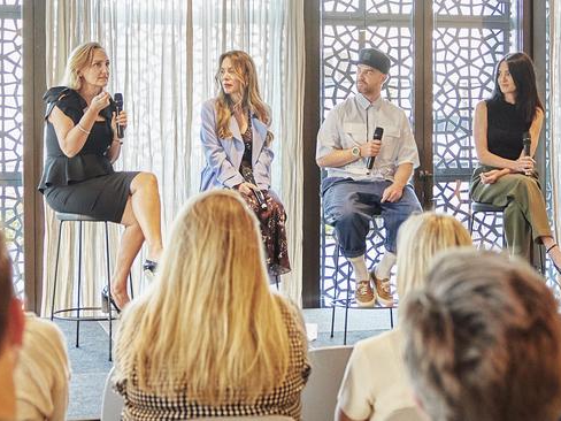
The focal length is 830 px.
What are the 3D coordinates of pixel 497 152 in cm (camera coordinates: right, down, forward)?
(114, -31, 437)

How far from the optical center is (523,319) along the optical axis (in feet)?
3.05

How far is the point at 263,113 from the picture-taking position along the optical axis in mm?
4179

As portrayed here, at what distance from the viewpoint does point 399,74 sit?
17.0 feet

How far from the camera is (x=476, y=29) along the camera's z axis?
5.29 metres

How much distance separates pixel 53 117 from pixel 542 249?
3037 millimetres

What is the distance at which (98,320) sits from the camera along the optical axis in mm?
4370

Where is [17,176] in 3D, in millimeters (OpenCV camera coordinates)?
(-1499, -194, 4714)

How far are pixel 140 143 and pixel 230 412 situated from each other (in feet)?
10.6

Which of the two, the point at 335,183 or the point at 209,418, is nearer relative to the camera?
the point at 209,418

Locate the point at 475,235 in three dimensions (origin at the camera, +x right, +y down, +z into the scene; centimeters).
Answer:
(124, 16, 526)

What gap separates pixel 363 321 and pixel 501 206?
995 mm

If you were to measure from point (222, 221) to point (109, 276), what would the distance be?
265cm

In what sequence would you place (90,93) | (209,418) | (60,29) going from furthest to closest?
(60,29)
(90,93)
(209,418)

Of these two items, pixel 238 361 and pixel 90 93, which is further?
pixel 90 93

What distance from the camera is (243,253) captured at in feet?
5.79

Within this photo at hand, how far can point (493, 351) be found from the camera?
91 cm

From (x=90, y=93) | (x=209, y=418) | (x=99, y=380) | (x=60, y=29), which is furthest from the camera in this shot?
(x=60, y=29)

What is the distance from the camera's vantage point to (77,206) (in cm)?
362

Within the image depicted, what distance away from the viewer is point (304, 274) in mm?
5044

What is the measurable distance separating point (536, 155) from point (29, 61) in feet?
10.4

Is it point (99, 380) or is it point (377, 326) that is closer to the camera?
point (99, 380)

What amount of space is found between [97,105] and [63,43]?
1.17 m
